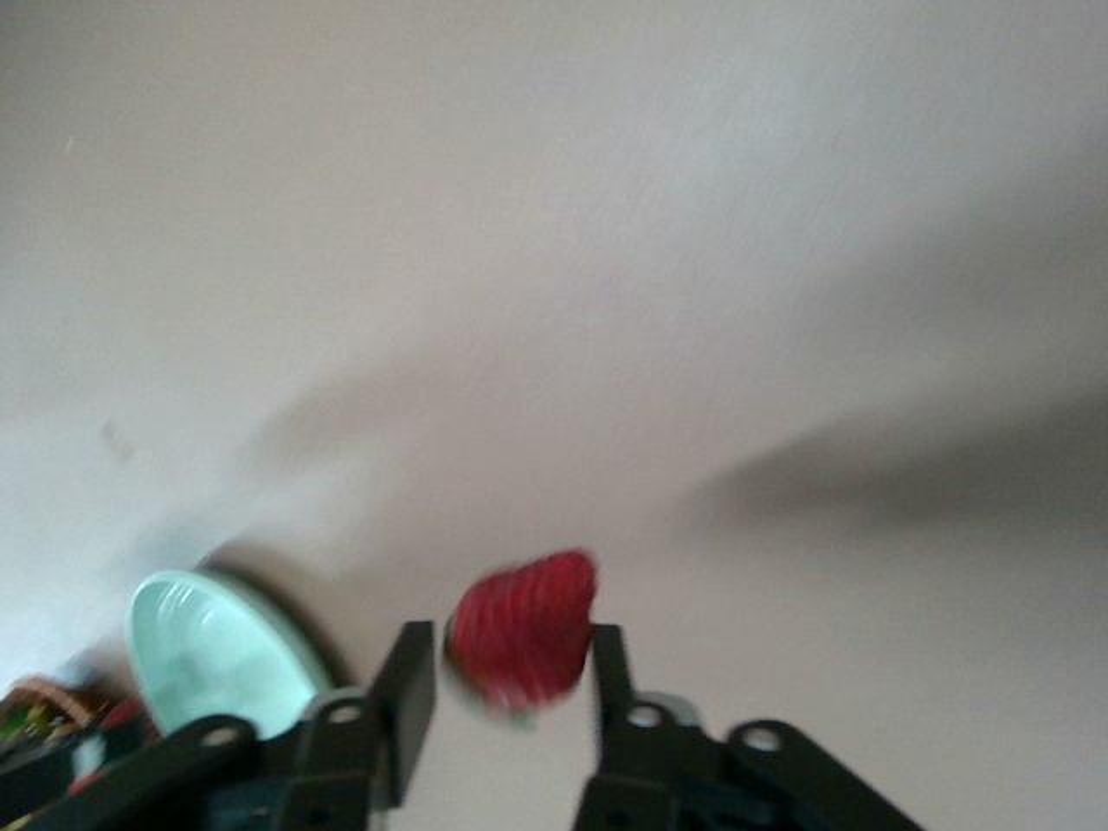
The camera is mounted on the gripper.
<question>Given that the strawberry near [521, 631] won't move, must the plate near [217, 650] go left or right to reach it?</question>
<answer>right</answer>
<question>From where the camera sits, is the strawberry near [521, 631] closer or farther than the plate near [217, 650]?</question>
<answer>closer</answer>
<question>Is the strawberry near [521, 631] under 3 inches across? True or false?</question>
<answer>true</answer>
